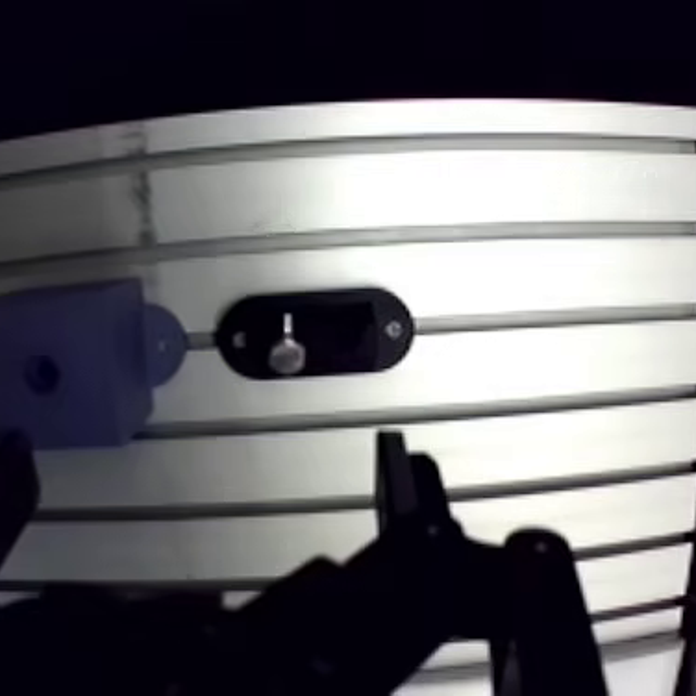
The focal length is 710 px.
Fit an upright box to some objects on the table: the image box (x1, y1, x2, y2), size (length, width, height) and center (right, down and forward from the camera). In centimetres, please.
1. black oval device: [215, 289, 415, 379]; [10.3, 4.3, 4.9]; [-1.8, -0.5, 36.1] cm

